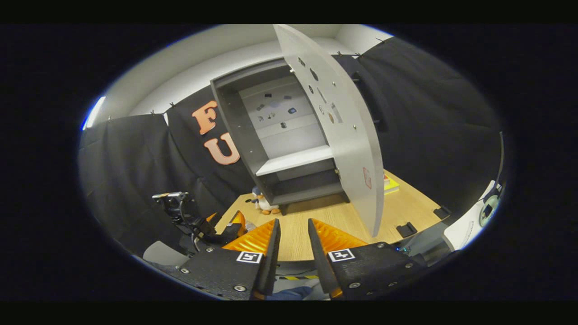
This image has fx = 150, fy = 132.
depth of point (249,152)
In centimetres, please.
70.9
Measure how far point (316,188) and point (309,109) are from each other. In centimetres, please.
59.4
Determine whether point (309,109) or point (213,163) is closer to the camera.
point (309,109)
